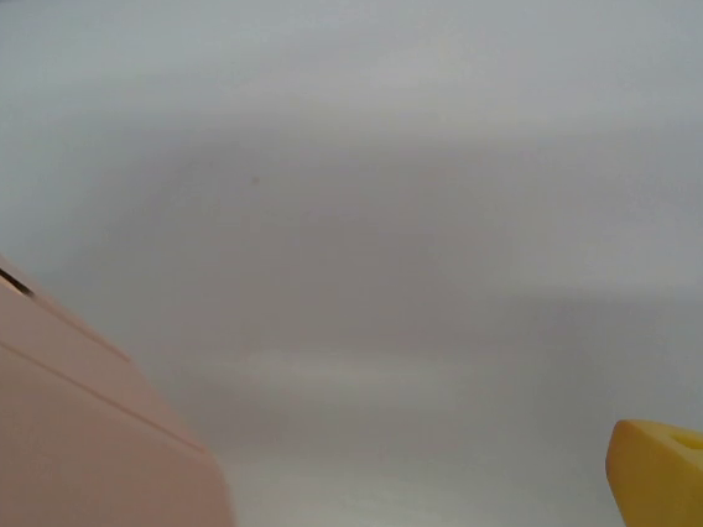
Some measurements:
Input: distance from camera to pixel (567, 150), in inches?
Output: About 9.4 inches.
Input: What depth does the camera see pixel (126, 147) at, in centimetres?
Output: About 35.3 centimetres from the camera.
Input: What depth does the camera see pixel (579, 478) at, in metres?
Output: I'd estimate 0.169 metres.
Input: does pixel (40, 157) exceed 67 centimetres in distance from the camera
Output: No.
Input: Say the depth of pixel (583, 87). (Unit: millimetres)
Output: Its depth is about 255 millimetres.
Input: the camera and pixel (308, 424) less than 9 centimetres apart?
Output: No.
